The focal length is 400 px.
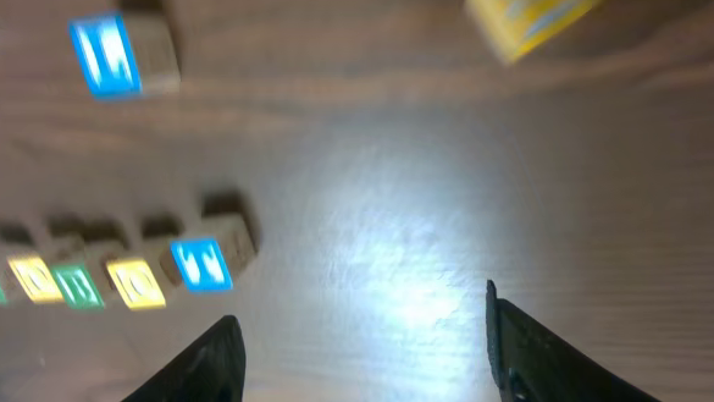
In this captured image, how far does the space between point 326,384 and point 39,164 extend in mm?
235

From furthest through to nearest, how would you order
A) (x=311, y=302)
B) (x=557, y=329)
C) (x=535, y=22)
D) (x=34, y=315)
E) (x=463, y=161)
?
1. (x=34, y=315)
2. (x=311, y=302)
3. (x=557, y=329)
4. (x=463, y=161)
5. (x=535, y=22)

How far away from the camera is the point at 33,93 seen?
22.9 centimetres

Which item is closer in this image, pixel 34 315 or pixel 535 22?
pixel 535 22

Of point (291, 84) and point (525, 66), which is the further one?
point (291, 84)

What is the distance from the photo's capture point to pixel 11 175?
25.8 centimetres

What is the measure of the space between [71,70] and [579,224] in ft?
0.921

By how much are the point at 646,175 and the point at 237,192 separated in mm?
202

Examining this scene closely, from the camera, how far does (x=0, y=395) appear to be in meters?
0.368

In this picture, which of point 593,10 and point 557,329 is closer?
point 593,10

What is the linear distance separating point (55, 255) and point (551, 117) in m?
0.295

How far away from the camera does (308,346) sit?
25.7 centimetres

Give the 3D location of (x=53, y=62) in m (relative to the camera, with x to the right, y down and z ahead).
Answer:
(-0.171, -0.078, 0.218)

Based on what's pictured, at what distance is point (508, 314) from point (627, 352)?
176 mm

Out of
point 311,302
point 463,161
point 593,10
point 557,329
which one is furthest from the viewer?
point 311,302

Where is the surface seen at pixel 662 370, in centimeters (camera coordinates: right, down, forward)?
(16.1, 8.9, 20.9)

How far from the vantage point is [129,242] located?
25.7 cm

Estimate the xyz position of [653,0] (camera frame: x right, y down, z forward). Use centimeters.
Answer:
(11.4, -7.7, 15.0)

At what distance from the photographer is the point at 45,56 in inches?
8.57

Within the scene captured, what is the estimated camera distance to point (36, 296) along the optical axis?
0.253 metres

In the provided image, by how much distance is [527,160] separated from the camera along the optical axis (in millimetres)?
183

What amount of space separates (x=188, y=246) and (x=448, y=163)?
13.9 cm

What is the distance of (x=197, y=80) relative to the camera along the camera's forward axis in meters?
0.203
